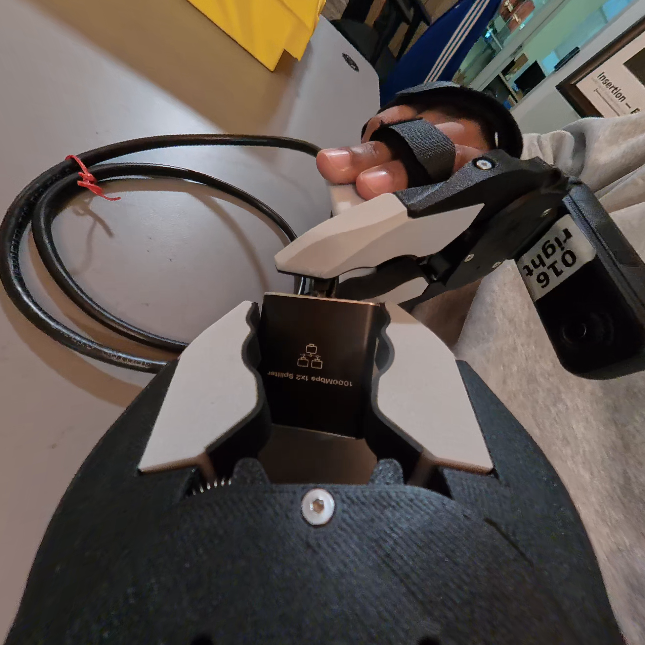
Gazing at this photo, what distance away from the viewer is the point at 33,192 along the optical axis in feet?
0.385

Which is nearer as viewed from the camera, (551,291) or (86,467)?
(86,467)

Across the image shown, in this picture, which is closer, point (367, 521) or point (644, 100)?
point (367, 521)

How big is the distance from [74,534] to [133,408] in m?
0.029

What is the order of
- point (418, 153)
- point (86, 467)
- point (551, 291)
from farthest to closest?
point (551, 291) → point (418, 153) → point (86, 467)

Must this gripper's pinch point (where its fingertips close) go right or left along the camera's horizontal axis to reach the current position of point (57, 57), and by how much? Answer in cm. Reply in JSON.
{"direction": "left", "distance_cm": 14.9}

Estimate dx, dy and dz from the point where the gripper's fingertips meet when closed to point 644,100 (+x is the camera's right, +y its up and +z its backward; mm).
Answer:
(630, 423, -384)

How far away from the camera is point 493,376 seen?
22.1cm

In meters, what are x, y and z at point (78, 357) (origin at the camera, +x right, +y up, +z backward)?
(-0.099, -0.014, -0.109)

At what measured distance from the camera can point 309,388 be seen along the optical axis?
111mm

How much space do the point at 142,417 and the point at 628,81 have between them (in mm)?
947

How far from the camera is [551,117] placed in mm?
2188

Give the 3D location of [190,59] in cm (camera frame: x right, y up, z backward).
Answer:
(-10.6, 21.2, -21.8)

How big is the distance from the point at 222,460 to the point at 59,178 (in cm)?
15.4

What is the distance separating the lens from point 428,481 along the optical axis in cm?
6.4

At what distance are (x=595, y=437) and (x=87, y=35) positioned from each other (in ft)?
1.449

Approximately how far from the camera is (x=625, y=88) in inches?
21.22

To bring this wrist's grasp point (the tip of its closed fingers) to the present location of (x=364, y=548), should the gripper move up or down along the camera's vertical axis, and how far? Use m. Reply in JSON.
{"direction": "down", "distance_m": 0.047}

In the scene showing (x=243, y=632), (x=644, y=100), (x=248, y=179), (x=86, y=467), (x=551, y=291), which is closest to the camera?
(x=243, y=632)

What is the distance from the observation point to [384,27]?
4.156 ft

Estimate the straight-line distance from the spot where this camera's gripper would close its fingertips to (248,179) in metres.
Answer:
0.127

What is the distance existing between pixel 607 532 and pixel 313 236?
276 millimetres

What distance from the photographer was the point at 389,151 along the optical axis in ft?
0.402

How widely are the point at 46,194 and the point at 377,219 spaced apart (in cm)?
14.5

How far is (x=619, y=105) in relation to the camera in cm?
54.6

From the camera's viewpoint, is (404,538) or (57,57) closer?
(404,538)

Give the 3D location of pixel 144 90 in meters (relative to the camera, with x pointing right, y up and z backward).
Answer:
(-0.118, 0.154, -0.180)
